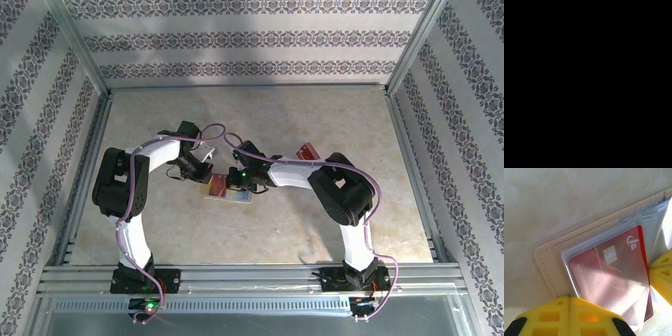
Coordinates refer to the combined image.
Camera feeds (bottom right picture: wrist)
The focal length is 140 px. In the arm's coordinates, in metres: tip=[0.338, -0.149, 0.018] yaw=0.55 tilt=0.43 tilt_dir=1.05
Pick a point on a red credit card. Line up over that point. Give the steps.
Red credit card: pixel (612, 269)
Going straight down, the gripper lands at: (566, 299)
Error right in the image ≈ 0.028 m
Error up in the image ≈ 0.023 m
Image right, in the arm's axes = (cos(yaw), sin(yaw)) = (cos(0.55), sin(0.55)) = (0.853, 0.523)
Image up, in the arm's axes = (-sin(yaw), cos(yaw)) = (-0.523, 0.853)
Move = error right · image right + error up · image up = 0.028 · (0.853, 0.523) + 0.023 · (-0.523, 0.853) = (0.012, 0.034) m
Goal = tip + move = (0.338, -0.149) + (0.012, 0.034) = (0.350, -0.115) m
Distance to move = √(0.012² + 0.034²) = 0.036 m
Lined up before moving (within 0.02 m)? 0.036 ≥ 0.02, so no
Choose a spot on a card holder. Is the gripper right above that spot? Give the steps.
Card holder: pixel (547, 269)
Going straight down, the gripper lands at: (566, 299)
Error right in the image ≈ -0.013 m
Error up in the image ≈ 0.024 m
Image right, in the arm's axes = (cos(yaw), sin(yaw)) = (cos(0.55), sin(0.55)) = (0.853, 0.523)
Image up, in the arm's axes = (-sin(yaw), cos(yaw)) = (-0.523, 0.853)
Move = error right · image right + error up · image up = -0.013 · (0.853, 0.523) + 0.024 · (-0.523, 0.853) = (-0.024, 0.014) m
Goal = tip + move = (0.338, -0.149) + (-0.024, 0.014) = (0.314, -0.135) m
Distance to move = √((-0.024)² + 0.014²) = 0.028 m
Lined up (within 0.02 m)? 0.028 ≥ 0.02, so no
